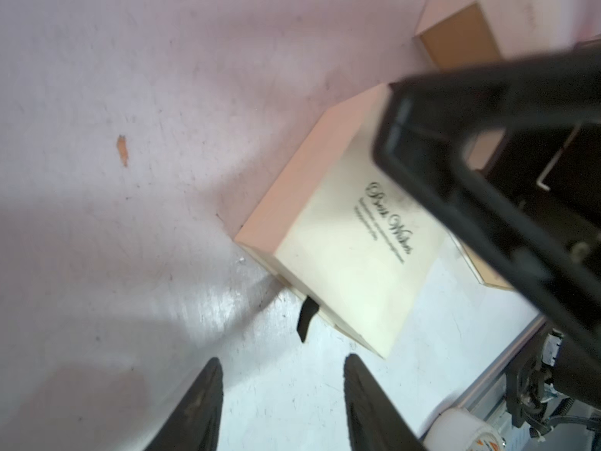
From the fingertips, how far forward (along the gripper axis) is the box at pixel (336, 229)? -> 0.021 meters
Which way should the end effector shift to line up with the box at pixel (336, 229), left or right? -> right
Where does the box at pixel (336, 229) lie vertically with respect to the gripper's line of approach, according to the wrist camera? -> up: 0.045 meters
